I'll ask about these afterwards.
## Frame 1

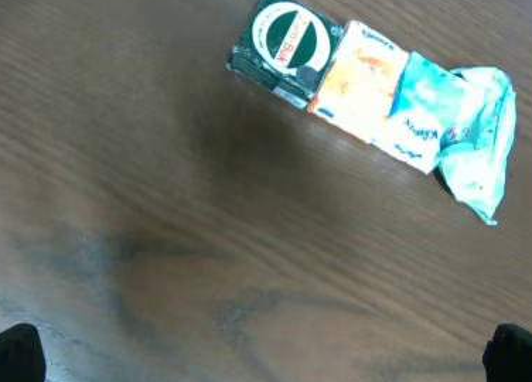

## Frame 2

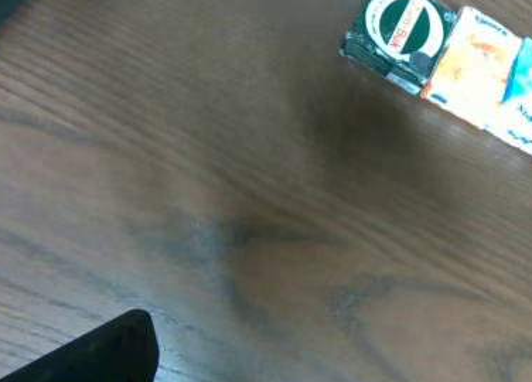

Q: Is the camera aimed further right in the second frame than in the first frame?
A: no
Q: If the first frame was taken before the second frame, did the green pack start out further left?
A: yes
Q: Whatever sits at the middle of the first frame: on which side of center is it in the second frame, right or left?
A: right
